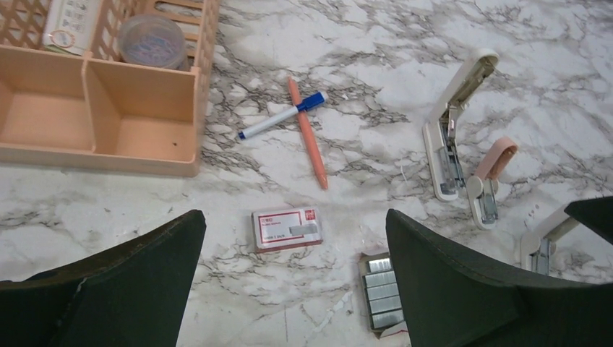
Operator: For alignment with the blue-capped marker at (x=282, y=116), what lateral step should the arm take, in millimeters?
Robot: left by 21 millimeters
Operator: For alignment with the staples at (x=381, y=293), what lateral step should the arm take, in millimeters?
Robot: right by 82 millimeters
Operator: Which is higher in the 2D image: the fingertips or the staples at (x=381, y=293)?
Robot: the fingertips
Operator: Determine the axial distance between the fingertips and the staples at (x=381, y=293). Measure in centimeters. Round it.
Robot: about 3 centimeters
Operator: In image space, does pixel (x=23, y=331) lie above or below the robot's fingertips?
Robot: below
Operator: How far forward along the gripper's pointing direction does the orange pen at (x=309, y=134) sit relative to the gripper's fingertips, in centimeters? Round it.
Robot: about 18 centimeters
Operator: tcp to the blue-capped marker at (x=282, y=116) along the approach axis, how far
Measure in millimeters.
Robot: about 195 millimeters
